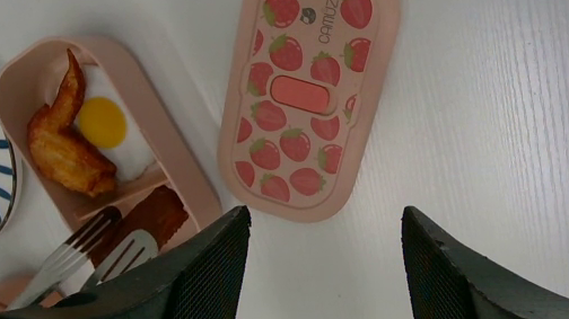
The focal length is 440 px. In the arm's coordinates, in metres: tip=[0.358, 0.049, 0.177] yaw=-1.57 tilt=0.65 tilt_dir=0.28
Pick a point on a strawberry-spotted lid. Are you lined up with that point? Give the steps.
Strawberry-spotted lid: at (318, 17)
Spot straight below the gripper: (372, 125)
Gap right in the picture: about -0.036 m
Gap up in the picture: about 0.069 m
Picture right, in the arm's axes = (cos(yaw), sin(yaw)) = (cos(-1.57), sin(-1.57)) = (0.001, -1.000)
Picture up, in the arm's axes = (-sin(yaw), cos(yaw)) = (1.000, 0.001)
Move = gap right * picture right + gap up * picture up = -0.036 * (0.001, -1.000) + 0.069 * (1.000, 0.001) = (0.069, 0.036) m
Target = tip + move = (0.358, 0.049) + (0.069, 0.036) = (0.427, 0.085) m
Distance to move = sqrt(0.069^2 + 0.036^2) = 0.078 m
Lined up (within 0.02 m)? 0.078 >= 0.02, so no
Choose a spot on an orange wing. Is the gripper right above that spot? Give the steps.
Orange wing: at (63, 156)
Spot straight below the gripper: (372, 125)
Gap right in the picture: about -0.224 m
Gap up in the picture: about -0.029 m
Picture right, in the arm's axes = (cos(yaw), sin(yaw)) = (cos(-1.57), sin(-1.57)) = (0.001, -1.000)
Picture up, in the arm's axes = (-sin(yaw), cos(yaw)) = (1.000, 0.001)
Move = gap right * picture right + gap up * picture up = -0.224 * (0.001, -1.000) + (-0.029) * (1.000, 0.001) = (-0.029, 0.224) m
Target = tip + move = (0.358, 0.049) + (-0.029, 0.224) = (0.329, 0.273) m
Distance to move = sqrt((-0.029)^2 + 0.224^2) = 0.226 m
Lined up (within 0.02 m)? 0.226 >= 0.02, so no
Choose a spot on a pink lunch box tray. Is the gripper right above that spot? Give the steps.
Pink lunch box tray: at (28, 82)
Spot straight below the gripper: (372, 125)
Gap right in the picture: about -0.254 m
Gap up in the picture: about 0.023 m
Picture right, in the arm's axes = (cos(yaw), sin(yaw)) = (cos(-1.57), sin(-1.57)) = (0.001, -1.000)
Picture up, in the arm's axes = (-sin(yaw), cos(yaw)) = (1.000, 0.001)
Move = gap right * picture right + gap up * picture up = -0.254 * (0.001, -1.000) + 0.023 * (1.000, 0.001) = (0.023, 0.254) m
Target = tip + move = (0.358, 0.049) + (0.023, 0.254) = (0.381, 0.303) m
Distance to move = sqrt(0.023^2 + 0.254^2) = 0.255 m
Lined up (within 0.02 m)? 0.255 >= 0.02, so no
